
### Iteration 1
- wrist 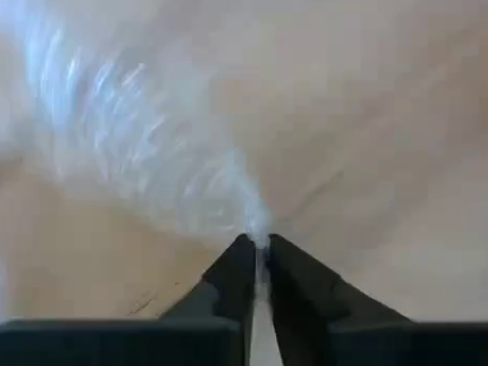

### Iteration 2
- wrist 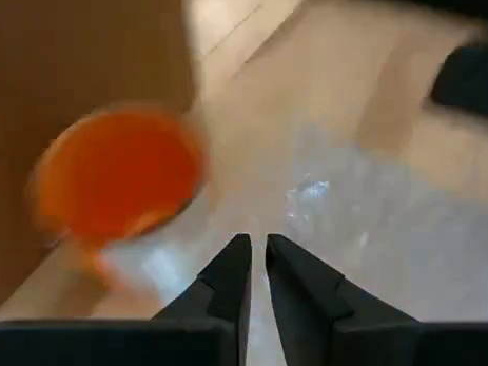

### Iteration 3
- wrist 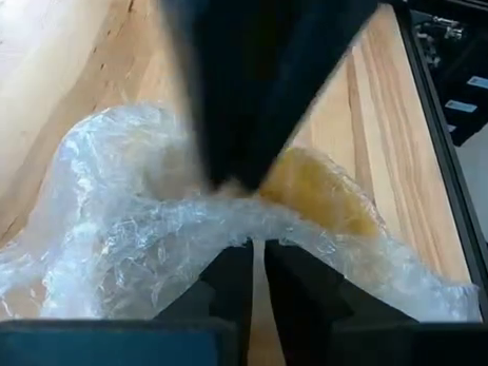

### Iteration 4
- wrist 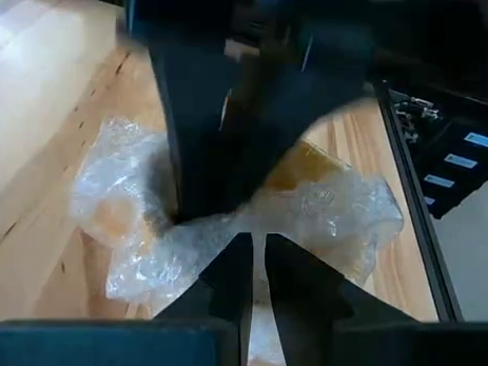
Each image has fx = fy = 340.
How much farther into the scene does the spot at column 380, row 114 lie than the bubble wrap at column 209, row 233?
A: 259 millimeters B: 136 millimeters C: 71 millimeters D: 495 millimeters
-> A
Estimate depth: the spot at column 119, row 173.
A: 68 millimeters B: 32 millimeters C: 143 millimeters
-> C
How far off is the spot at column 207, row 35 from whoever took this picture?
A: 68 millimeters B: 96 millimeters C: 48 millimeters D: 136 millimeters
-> B
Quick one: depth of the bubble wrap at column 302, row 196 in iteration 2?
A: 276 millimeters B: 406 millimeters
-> A
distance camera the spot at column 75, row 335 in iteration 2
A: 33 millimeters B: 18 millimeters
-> A
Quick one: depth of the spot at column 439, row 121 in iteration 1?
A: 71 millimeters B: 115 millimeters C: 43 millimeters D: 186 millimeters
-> D
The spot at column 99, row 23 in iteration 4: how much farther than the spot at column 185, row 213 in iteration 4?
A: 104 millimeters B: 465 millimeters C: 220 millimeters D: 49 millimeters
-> C
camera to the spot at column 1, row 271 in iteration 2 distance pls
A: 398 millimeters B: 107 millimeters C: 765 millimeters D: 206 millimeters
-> D
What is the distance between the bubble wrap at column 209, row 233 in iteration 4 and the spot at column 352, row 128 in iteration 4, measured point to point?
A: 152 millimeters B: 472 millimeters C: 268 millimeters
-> C
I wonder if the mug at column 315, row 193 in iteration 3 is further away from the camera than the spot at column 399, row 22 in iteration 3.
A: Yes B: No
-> B
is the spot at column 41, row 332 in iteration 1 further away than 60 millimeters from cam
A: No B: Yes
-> A
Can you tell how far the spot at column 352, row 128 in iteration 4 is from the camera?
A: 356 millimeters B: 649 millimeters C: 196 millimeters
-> A
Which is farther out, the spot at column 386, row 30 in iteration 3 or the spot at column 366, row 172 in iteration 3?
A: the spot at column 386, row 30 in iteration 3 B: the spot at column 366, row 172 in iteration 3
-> A
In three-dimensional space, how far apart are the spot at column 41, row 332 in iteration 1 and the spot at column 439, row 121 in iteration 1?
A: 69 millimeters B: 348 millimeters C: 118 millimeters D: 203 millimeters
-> D
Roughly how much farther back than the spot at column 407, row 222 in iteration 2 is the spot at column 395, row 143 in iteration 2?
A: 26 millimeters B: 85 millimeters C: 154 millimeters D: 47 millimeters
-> D
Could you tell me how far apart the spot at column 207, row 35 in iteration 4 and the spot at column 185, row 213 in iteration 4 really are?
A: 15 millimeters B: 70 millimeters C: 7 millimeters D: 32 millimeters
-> B
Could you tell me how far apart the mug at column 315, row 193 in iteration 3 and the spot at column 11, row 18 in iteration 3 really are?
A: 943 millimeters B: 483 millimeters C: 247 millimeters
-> C
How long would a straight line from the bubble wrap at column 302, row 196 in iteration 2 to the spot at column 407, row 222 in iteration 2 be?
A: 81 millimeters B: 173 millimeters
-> A
